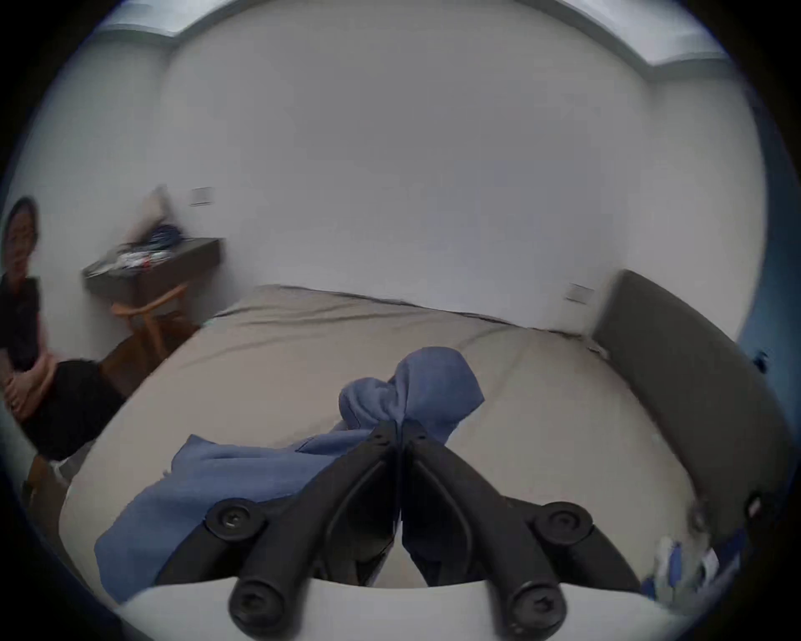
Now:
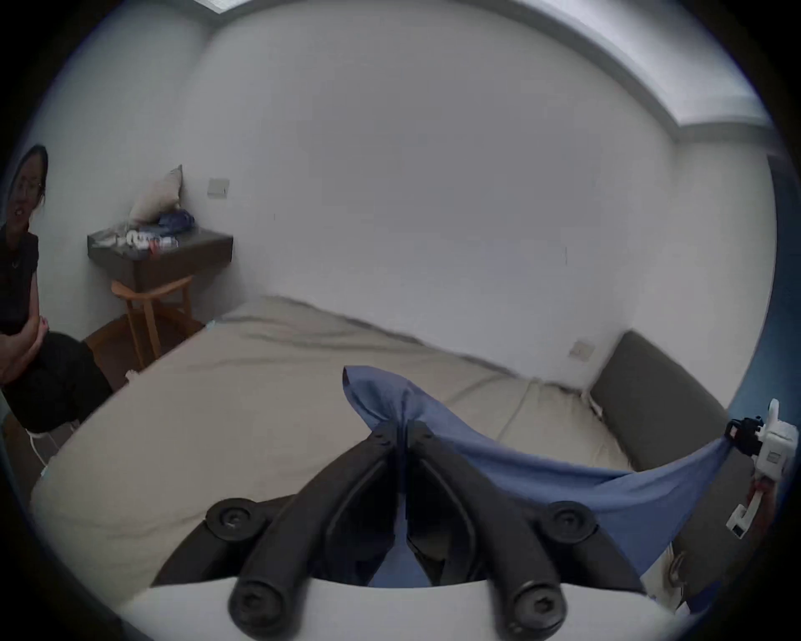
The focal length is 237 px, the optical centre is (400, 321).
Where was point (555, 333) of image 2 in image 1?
[547, 279]
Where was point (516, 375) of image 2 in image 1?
[514, 325]
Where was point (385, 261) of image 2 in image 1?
[364, 232]
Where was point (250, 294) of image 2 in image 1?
[243, 288]
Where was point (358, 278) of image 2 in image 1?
[342, 254]
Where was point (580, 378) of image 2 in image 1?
[580, 322]
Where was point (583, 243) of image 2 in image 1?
[561, 185]
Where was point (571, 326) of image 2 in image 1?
[562, 270]
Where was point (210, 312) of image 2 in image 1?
[206, 313]
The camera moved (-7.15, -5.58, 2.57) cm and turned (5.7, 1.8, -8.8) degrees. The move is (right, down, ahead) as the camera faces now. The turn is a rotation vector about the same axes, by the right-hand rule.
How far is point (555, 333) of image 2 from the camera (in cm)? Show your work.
Match in image 1: (547, 279)
Lens distortion: too large to triangulate
Estimated depth ≈ 103.9 cm
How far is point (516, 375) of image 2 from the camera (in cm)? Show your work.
Match in image 1: (514, 325)
Lens distortion: too large to triangulate
Estimated depth ≈ 114.6 cm
